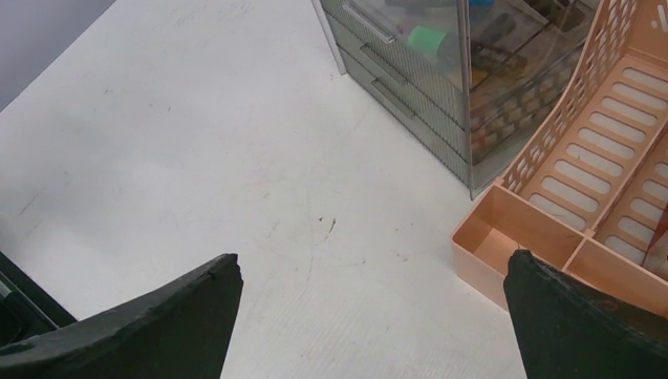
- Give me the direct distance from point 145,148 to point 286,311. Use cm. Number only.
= 32.0
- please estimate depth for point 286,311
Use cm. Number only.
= 45.8
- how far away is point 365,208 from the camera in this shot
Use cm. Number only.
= 49.1
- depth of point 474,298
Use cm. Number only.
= 40.9
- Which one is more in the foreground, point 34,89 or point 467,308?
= point 467,308
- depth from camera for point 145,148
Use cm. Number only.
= 63.2
